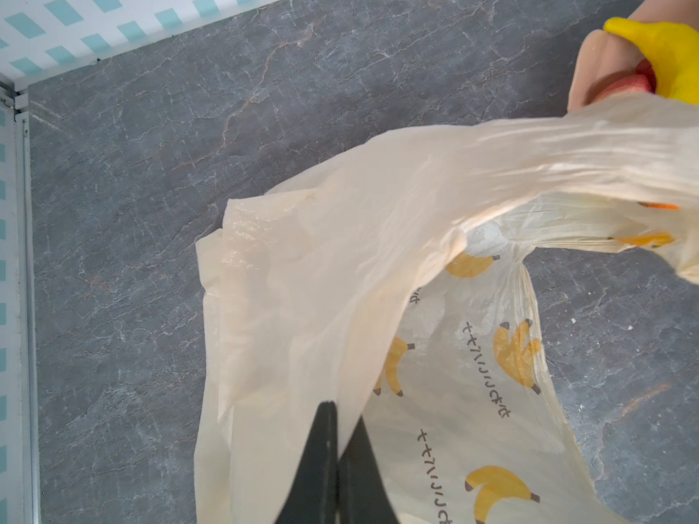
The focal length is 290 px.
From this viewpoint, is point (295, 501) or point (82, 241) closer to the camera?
point (295, 501)

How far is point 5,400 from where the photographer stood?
0.373m

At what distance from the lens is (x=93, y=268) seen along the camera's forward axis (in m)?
0.363

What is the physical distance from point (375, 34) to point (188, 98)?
0.867 ft

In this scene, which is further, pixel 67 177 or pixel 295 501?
pixel 67 177

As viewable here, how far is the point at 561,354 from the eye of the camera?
323 millimetres

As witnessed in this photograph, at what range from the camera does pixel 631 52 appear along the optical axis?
314 millimetres

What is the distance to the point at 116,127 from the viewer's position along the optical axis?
387mm

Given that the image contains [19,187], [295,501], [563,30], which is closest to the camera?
[295,501]

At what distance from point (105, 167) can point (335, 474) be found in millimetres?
483

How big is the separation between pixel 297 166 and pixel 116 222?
0.822ft

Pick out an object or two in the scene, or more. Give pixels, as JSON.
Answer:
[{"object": "thin crinkly cream-yellow plastic bag", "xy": [320, 272]}]

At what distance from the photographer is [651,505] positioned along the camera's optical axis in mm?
301

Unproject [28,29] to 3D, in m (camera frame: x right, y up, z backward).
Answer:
(-0.453, 0.306, -0.378)

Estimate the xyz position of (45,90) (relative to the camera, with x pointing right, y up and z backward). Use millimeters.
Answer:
(-454, 240, -404)

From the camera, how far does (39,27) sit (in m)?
0.380

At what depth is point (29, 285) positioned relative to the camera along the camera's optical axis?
376mm

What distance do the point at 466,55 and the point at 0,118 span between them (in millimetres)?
690
